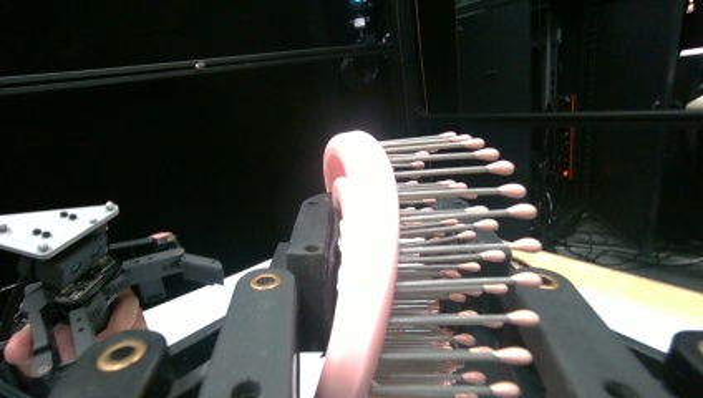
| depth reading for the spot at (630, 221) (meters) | 1.53 |
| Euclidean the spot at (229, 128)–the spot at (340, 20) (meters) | 0.57 |
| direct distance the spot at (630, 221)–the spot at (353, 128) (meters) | 1.25 |
